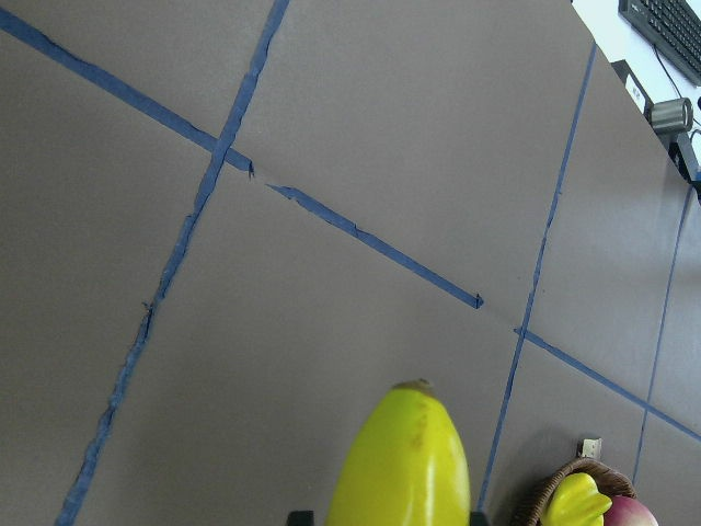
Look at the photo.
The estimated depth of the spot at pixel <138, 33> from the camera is 29.8 cm.
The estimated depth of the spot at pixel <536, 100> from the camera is 57.5 cm.
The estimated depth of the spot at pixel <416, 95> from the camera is 45.1 cm.
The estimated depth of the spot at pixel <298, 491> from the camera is 38.3 cm.
